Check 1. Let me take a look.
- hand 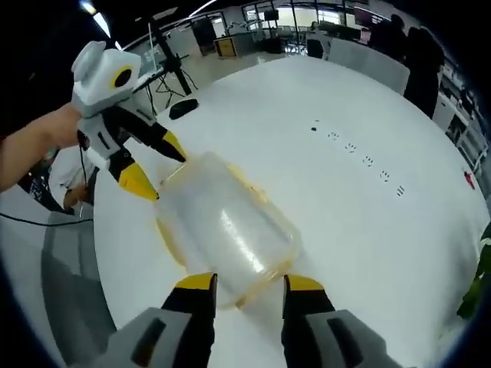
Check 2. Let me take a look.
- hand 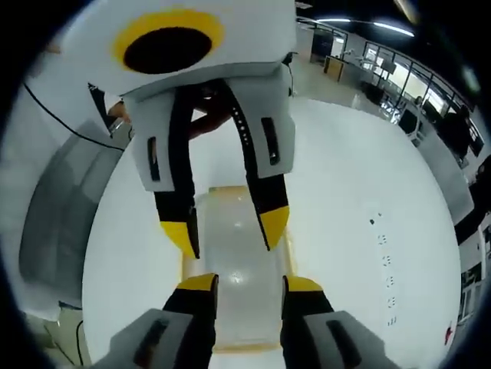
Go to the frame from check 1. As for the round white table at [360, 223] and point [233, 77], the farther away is point [233, 77].
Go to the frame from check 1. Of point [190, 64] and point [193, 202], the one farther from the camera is point [190, 64].
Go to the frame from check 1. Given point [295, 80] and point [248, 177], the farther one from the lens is point [295, 80].
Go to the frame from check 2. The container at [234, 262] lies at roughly 21.5 cm from the camera.
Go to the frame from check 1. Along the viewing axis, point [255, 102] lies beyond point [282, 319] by 22.1 cm.
